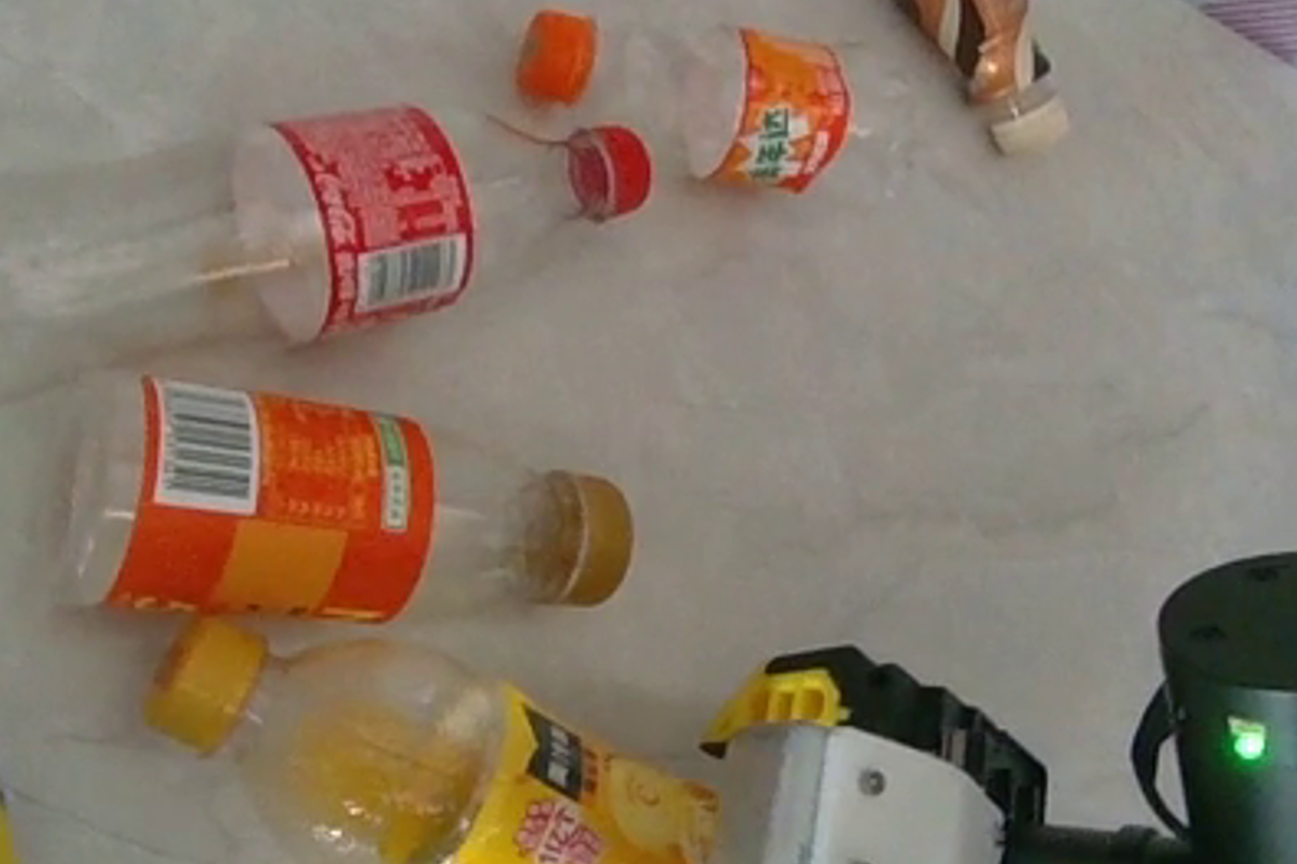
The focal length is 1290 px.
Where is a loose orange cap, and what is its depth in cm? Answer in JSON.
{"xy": [563, 60], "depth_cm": 43.8}
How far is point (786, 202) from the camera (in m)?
0.52
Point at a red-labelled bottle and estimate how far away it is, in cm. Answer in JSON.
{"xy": [149, 244], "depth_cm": 32.6}
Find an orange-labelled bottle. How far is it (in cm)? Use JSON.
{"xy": [326, 507], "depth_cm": 32.0}
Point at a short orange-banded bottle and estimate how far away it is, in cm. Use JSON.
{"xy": [753, 106], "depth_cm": 44.9}
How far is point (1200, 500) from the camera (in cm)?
61.0
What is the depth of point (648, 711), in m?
0.42
